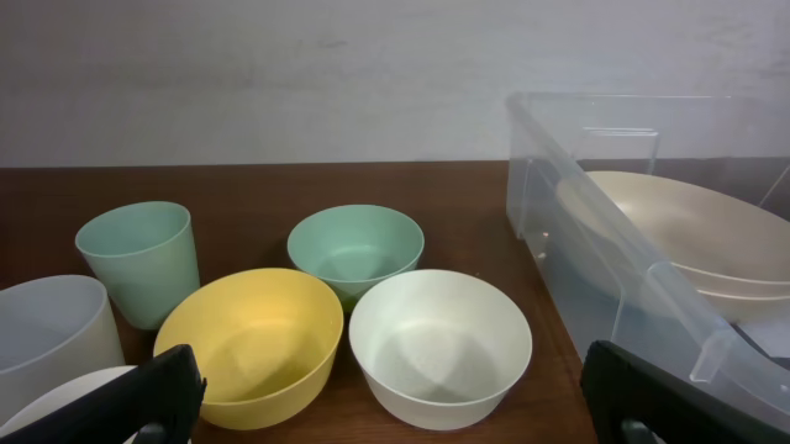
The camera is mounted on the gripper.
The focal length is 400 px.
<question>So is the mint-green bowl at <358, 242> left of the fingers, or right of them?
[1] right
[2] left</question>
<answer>2</answer>
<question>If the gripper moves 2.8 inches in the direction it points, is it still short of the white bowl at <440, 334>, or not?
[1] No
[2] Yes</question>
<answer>2</answer>
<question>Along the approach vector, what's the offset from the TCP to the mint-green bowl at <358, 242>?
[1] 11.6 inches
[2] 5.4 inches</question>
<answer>1</answer>
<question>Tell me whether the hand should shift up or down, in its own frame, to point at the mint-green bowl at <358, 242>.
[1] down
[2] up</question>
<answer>1</answer>
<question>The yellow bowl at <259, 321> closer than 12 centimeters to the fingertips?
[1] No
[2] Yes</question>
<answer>1</answer>
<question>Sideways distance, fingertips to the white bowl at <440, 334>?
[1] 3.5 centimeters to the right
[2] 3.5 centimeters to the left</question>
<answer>1</answer>
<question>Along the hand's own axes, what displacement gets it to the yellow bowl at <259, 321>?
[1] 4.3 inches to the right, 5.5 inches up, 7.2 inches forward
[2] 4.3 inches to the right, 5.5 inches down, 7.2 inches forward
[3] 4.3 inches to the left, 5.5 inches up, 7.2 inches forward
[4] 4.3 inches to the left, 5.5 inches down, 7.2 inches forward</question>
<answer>4</answer>
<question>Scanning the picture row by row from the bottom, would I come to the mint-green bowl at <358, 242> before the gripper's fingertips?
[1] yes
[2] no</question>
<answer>2</answer>
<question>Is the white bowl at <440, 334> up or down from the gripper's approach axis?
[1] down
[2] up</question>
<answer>1</answer>
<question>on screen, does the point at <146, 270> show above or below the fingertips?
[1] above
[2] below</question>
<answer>1</answer>
